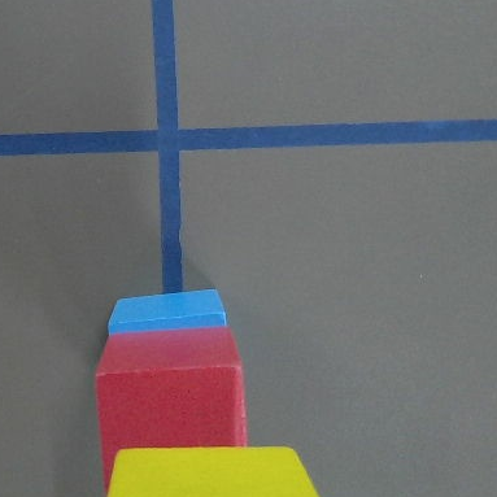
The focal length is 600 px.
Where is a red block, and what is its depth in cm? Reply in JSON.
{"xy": [171, 409], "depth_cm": 20.9}
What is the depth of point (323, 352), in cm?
29.3
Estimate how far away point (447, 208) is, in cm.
28.5
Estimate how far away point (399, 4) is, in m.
0.275
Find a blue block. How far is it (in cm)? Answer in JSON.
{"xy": [165, 312], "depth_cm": 25.6}
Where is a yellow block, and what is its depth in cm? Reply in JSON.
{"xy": [218, 492], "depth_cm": 13.8}
